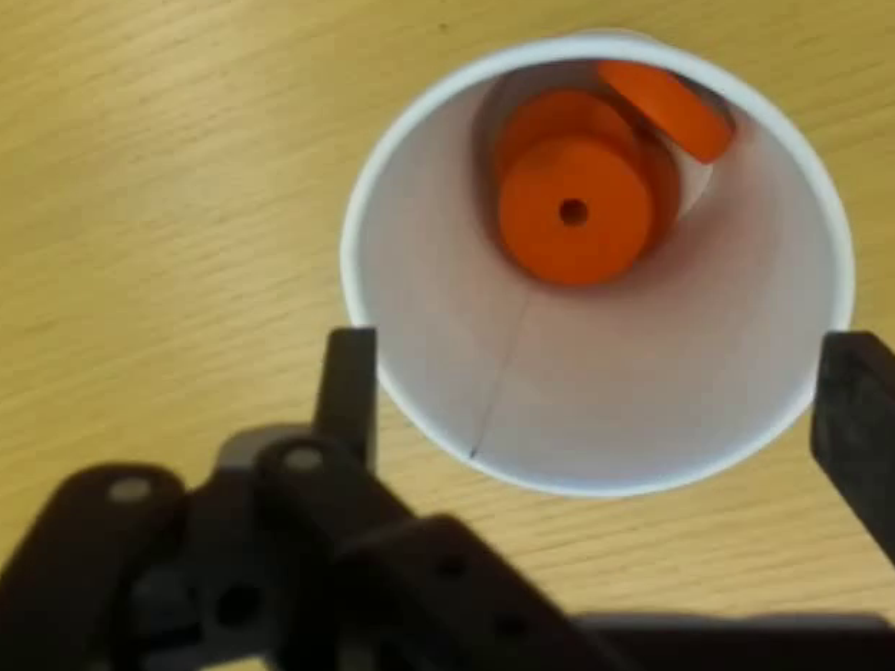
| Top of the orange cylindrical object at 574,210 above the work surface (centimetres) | 4 |
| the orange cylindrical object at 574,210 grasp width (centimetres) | 4 |
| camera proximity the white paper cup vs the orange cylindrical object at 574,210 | white paper cup |
